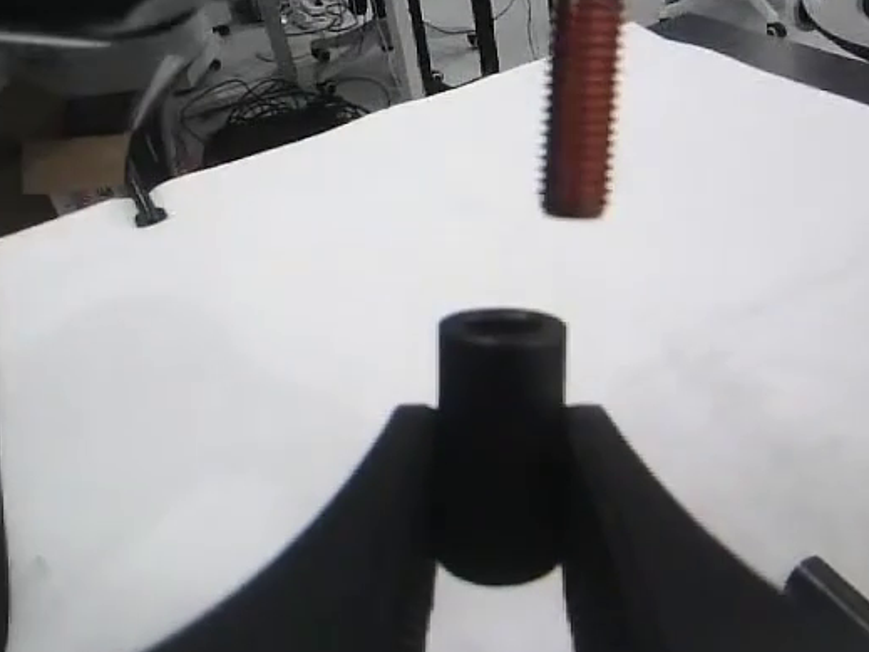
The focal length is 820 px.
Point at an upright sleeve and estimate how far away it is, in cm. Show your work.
Pixel: (499, 366)
Opposite edges: (500, 309), (500, 585)
Size in pixels = 585 - 309 = 276 px
Real size ≈ 3.6 cm
Distance = focal length * real size / size in pixels = 820 * 3.6 / 276 = 10.7 cm
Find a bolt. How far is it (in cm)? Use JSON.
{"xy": [578, 93], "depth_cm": 11.2}
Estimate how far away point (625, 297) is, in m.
0.45
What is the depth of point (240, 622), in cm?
6.7
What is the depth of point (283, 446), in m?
0.39
